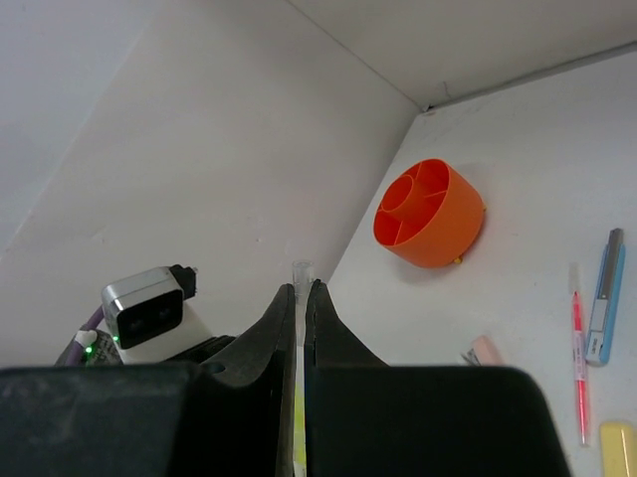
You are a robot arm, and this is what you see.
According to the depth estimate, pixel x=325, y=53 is eighty-four centimetres from the camera.
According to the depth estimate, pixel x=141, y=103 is seventy-two centimetres from the camera.
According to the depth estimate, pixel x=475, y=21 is sixty-two centimetres from the camera.
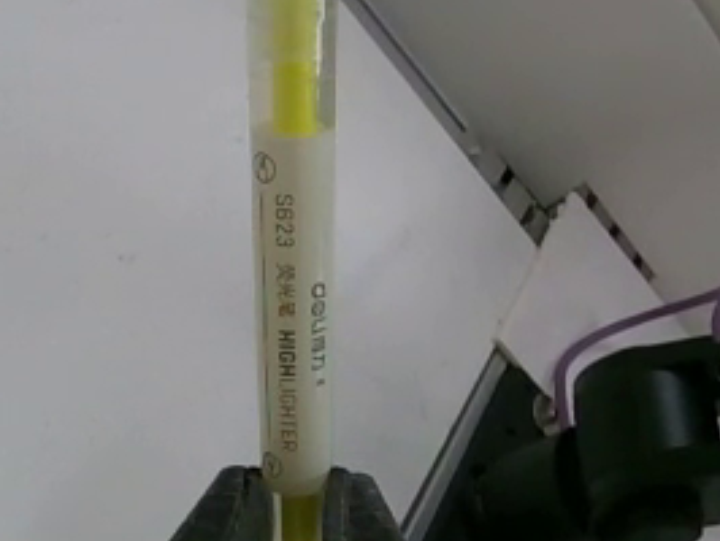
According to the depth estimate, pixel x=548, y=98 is seventy-five centimetres from the camera.
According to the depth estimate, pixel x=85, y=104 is forty-eight centimetres from the camera.
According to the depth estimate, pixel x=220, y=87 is fifty-six centimetres from the camera.
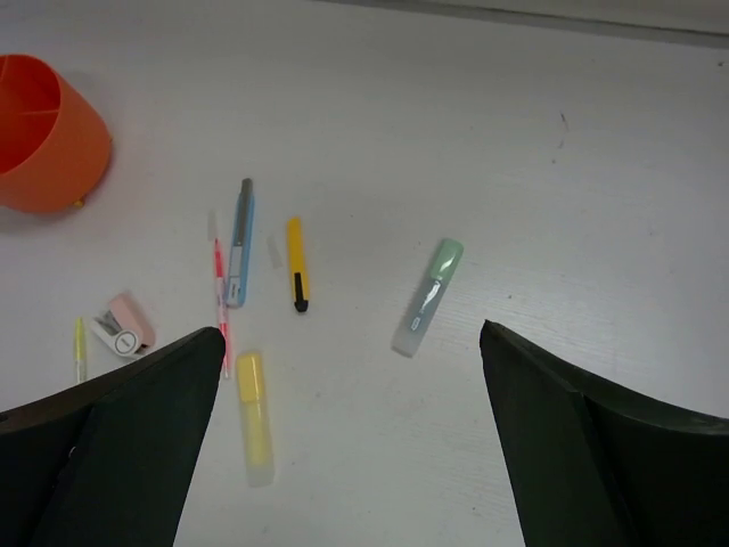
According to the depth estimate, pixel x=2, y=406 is forty-five centimetres from the camera.
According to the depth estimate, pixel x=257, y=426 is forty-one centimetres from the camera.
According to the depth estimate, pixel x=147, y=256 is forty-eight centimetres from the camera.
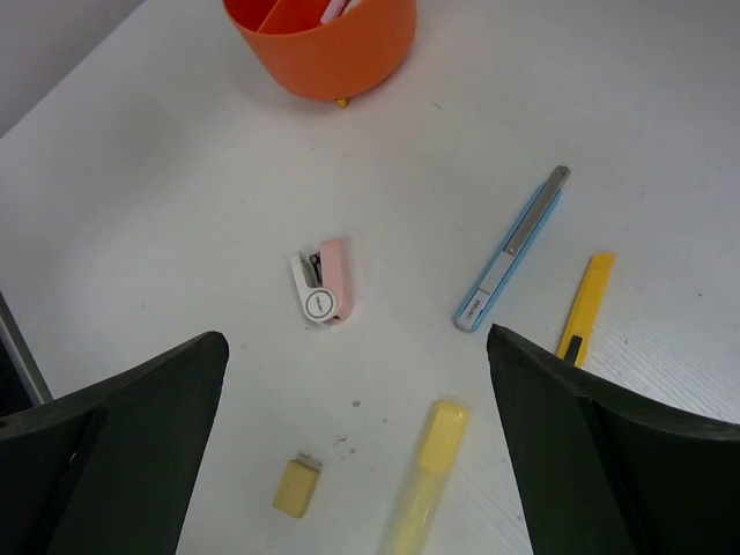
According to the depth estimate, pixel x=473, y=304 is thirty-two centimetres from the camera.
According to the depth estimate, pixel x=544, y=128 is thirty-five centimetres from the camera.
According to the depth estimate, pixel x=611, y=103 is thirty-four centimetres from the camera.
